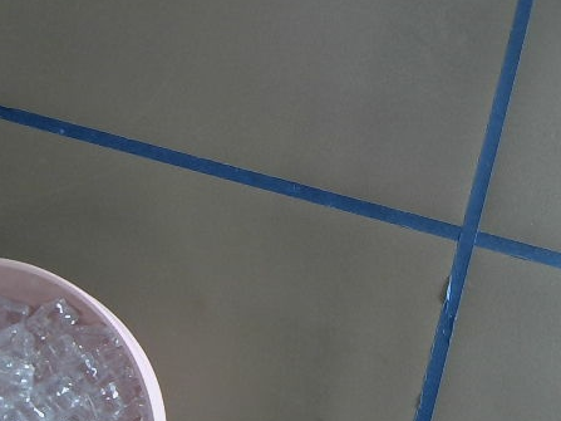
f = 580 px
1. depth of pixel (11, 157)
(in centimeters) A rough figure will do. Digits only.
42
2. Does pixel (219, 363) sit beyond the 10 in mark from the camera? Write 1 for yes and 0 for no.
1
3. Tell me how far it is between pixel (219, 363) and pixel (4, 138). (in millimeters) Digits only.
220
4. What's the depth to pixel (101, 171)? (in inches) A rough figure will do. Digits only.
16
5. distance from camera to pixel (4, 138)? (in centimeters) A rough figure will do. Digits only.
43
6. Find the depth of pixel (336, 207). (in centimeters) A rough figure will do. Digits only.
39
